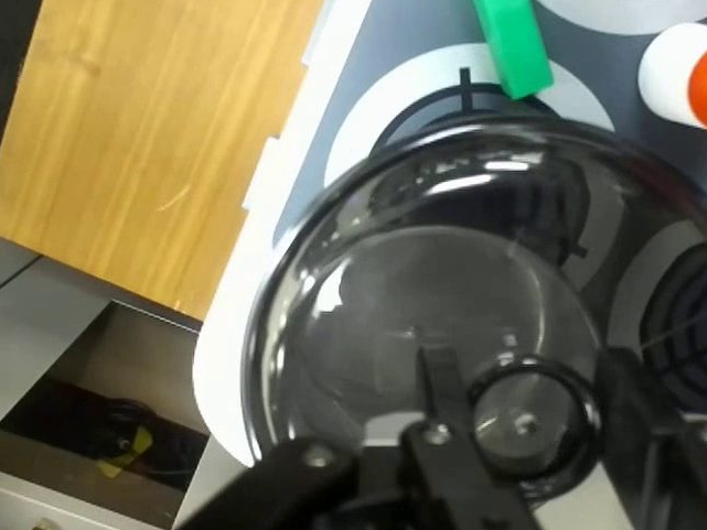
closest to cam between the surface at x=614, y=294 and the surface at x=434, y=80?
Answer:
the surface at x=614, y=294
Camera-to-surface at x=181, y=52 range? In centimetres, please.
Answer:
about 81.3cm
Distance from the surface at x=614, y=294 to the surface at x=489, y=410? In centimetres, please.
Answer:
about 4.2cm
